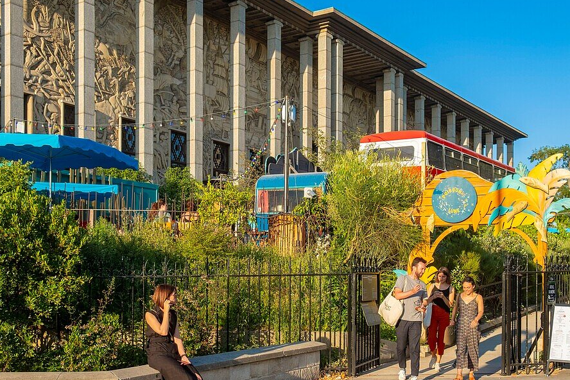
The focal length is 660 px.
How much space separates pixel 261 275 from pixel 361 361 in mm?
2283

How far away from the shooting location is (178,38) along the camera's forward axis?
36.3 m

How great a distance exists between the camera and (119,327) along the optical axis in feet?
26.0

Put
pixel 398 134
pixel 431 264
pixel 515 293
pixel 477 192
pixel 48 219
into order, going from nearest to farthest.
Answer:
pixel 48 219 → pixel 515 293 → pixel 477 192 → pixel 431 264 → pixel 398 134

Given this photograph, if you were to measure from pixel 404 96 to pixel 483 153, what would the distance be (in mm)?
25251

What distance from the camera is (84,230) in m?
8.43

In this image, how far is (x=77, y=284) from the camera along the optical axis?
7540 millimetres

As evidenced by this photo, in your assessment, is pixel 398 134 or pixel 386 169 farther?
pixel 398 134

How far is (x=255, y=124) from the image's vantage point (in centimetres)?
4089

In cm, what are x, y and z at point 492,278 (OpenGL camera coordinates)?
(571, -243, -1794)

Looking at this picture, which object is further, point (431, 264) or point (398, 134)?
point (398, 134)

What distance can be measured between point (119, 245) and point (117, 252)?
38cm

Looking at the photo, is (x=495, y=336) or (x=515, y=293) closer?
(x=515, y=293)

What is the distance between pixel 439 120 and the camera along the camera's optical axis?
61.5 meters

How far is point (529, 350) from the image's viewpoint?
10333 millimetres

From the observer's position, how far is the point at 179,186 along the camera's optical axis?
103 ft

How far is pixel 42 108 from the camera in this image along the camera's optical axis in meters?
28.8

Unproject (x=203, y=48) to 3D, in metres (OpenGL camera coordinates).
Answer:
(-4.56, 7.97, -37.50)

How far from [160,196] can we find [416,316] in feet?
75.2

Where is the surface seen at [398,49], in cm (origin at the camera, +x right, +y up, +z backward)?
(856, 1052, -4957)

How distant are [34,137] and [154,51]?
22.7 metres

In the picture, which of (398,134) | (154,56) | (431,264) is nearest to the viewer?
(431,264)

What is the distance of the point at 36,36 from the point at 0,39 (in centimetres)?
180
